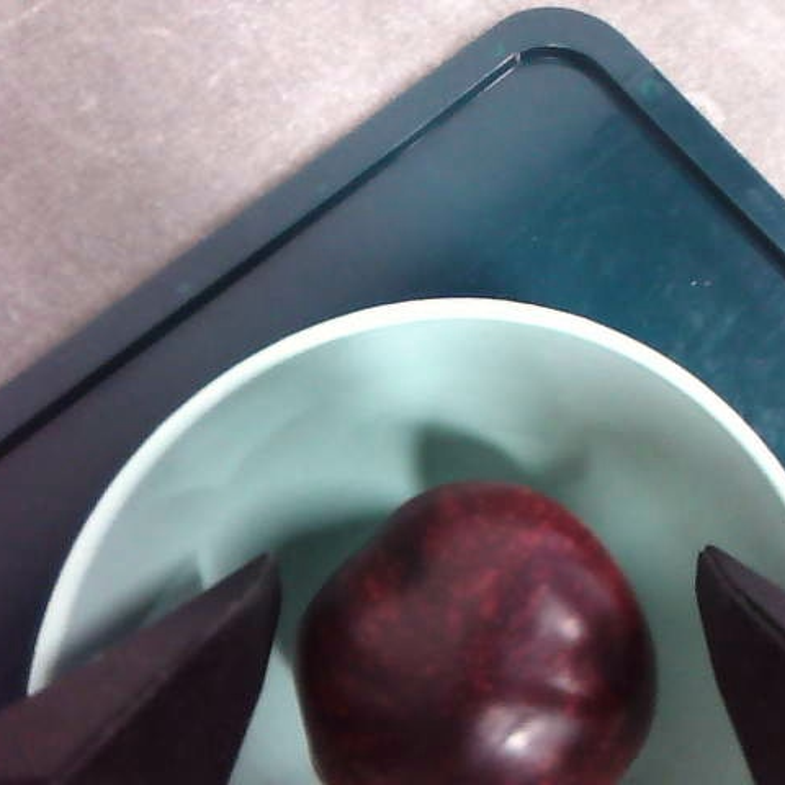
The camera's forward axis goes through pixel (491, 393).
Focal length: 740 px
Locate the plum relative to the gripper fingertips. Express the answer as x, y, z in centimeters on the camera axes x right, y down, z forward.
(-0.3, 0.6, -1.7)

